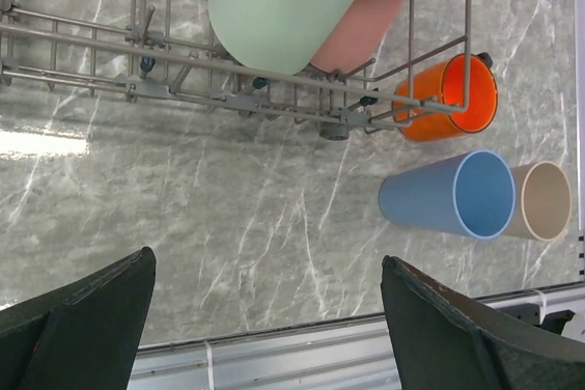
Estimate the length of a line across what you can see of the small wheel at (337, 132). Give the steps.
Actual size ~ 3.3 cm
Edges: (319, 132), (349, 132)
Size in the image = 349 - 319 = 30 px
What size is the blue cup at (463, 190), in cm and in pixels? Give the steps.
Actual size ~ 13.4 cm
Edges: (390, 177), (514, 200)
Size in the image = sqrt((514 - 390)**2 + (200 - 177)**2) = 126 px
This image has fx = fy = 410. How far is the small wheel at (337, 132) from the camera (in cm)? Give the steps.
Distance = focal length * actual size / size in the image = 410 * 3.3 / 30 = 45.1 cm
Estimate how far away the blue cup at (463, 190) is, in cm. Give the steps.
Distance = focal length * actual size / size in the image = 410 * 13.4 / 126 = 43.6 cm
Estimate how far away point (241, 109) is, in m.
0.335
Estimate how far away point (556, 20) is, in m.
0.652
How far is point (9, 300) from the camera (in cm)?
33.5
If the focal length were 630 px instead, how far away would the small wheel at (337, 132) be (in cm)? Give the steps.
Distance = focal length * actual size / size in the image = 630 * 3.3 / 30 = 69.3 cm
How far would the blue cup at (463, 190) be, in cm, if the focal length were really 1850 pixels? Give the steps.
Distance = focal length * actual size / size in the image = 1850 * 13.4 / 126 = 196.7 cm
